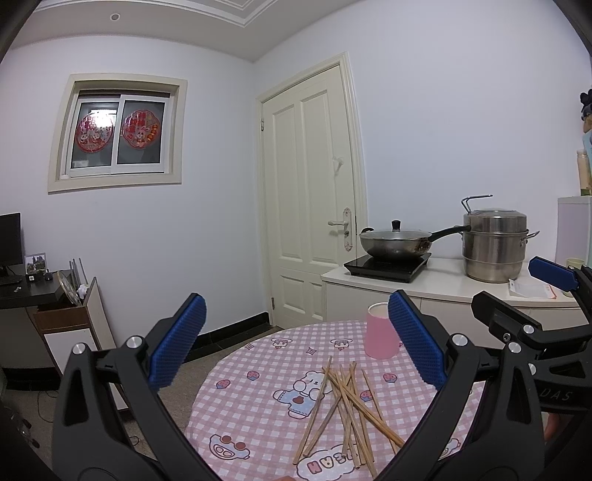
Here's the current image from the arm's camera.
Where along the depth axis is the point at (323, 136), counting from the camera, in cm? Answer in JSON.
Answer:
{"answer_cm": 140.1}
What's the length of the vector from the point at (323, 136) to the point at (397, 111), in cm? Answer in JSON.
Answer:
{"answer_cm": 52.0}
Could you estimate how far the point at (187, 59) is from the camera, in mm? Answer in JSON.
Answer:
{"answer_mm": 1363}
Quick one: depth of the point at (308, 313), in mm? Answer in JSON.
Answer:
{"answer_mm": 1657}
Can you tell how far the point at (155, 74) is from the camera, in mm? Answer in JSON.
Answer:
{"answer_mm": 1209}
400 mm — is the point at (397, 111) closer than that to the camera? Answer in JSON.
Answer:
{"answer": false}
